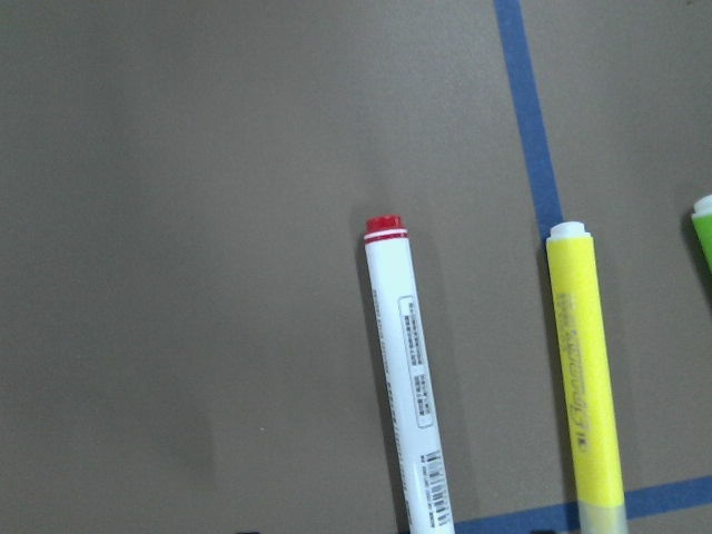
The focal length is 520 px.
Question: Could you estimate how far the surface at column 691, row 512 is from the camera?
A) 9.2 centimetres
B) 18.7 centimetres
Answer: B

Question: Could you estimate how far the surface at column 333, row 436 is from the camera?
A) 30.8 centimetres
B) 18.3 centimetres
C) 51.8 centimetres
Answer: B

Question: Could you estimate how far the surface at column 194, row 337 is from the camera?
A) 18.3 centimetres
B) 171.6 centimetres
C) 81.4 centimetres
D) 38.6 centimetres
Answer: A

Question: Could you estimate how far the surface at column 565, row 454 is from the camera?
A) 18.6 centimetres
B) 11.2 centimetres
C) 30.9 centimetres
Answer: A

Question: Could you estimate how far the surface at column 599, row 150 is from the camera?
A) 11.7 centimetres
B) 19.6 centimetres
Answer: B

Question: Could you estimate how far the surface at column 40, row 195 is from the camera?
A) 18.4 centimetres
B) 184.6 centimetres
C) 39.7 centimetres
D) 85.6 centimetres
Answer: A

